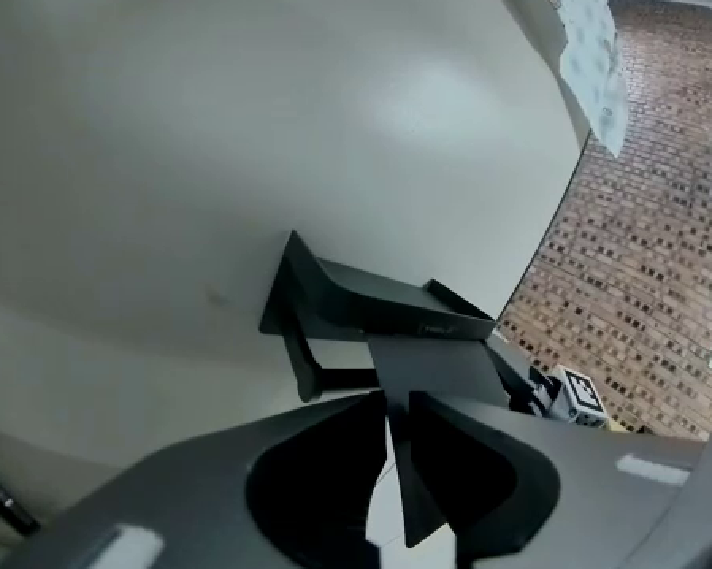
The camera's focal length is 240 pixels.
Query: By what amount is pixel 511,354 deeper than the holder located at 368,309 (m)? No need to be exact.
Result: 0.06 m
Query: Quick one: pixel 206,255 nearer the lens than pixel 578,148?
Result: yes
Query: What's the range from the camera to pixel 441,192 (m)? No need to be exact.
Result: 0.23 m
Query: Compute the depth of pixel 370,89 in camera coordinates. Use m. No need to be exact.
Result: 0.16 m
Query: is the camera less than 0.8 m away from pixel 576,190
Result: no
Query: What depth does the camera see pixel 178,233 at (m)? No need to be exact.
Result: 0.15 m
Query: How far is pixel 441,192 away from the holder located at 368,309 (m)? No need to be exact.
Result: 0.16 m
